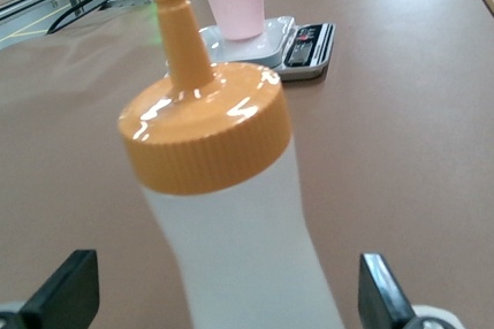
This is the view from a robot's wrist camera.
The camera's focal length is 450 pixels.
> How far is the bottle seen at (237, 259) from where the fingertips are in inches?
About 1.2 inches.
